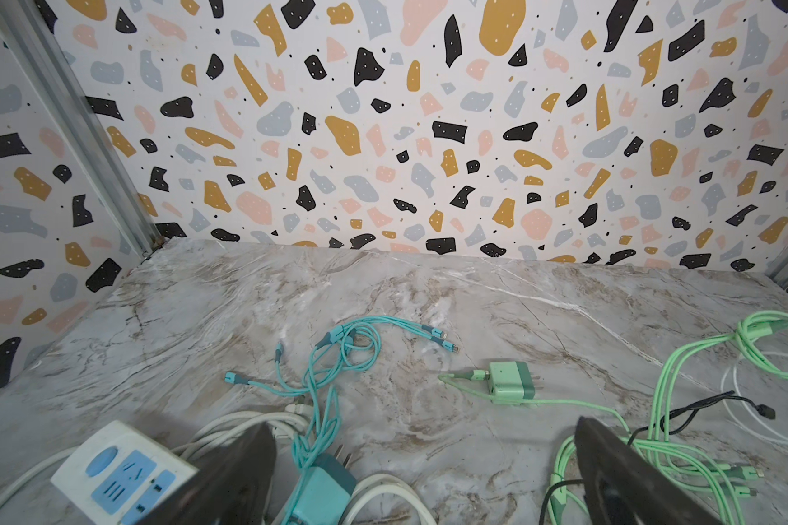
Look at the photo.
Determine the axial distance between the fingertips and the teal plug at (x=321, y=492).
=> Approximately 7.8 cm.
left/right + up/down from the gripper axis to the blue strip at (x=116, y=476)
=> 24.4 cm to the left / 15.8 cm down.
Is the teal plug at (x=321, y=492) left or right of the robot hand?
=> Left.
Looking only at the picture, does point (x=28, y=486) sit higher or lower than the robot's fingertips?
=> Lower.
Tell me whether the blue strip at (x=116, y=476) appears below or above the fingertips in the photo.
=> Below.
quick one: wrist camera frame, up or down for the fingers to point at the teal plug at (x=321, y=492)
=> Down.
